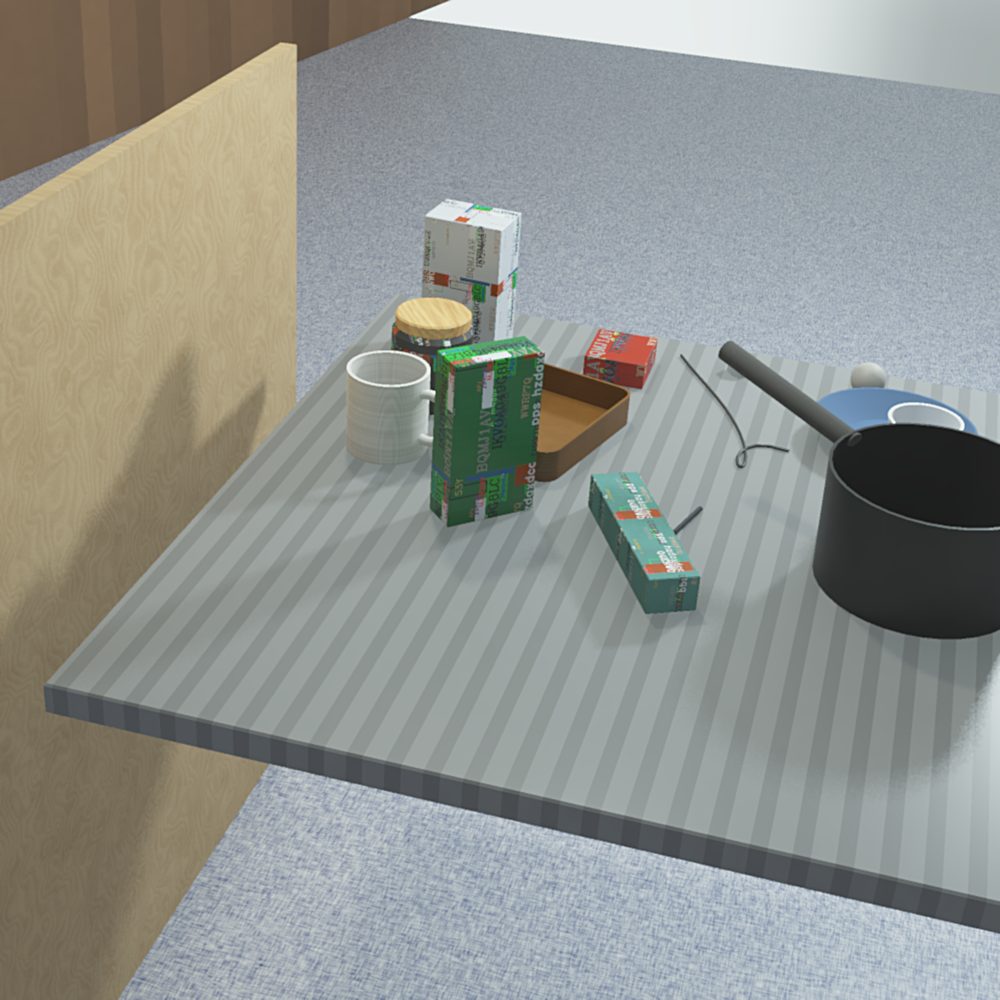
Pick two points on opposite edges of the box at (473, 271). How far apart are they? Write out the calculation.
Actual span ≈ 10.6 cm
Edges: (423, 268), (516, 275)
Span in pixels = √((516 - 423)² + (275 - 268)²) = 93 px
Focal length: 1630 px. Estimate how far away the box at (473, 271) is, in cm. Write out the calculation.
Distance = focal length × actual span / span in pixels = 1630 × 10.6 / 93 = 185.8 cm
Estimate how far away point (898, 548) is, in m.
1.41
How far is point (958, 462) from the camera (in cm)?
156.2
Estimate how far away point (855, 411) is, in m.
1.81
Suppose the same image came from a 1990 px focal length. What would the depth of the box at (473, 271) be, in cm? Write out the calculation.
Distance = focal length × actual span / span in pixels = 1990 × 10.6 / 93 = 226.8 cm
